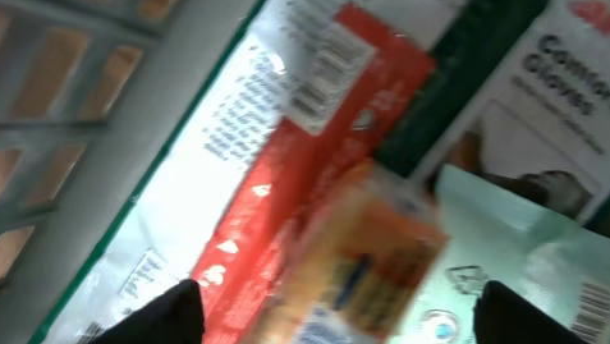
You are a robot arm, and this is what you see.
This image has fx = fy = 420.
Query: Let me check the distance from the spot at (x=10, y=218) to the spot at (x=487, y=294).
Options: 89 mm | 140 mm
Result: 140 mm
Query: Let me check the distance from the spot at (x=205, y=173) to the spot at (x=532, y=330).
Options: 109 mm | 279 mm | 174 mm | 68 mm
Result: 109 mm
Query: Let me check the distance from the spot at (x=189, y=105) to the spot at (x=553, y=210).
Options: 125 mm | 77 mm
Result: 125 mm
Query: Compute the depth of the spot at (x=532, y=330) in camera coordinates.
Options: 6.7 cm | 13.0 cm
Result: 6.7 cm
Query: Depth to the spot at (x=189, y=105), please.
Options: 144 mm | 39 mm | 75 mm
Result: 144 mm
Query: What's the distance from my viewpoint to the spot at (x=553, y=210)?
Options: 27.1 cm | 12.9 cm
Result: 12.9 cm
